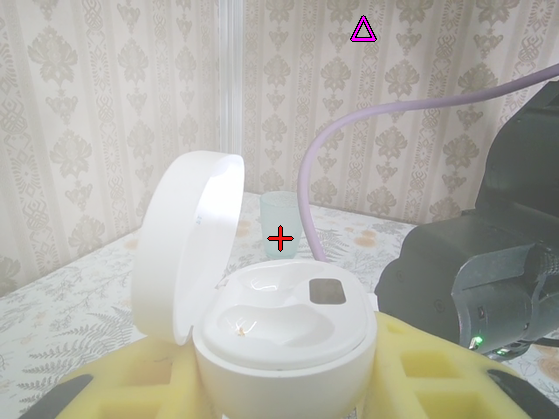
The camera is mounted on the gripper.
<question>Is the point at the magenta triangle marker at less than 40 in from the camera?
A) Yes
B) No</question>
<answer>A</answer>
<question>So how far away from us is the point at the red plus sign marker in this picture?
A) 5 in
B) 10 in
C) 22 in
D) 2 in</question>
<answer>C</answer>
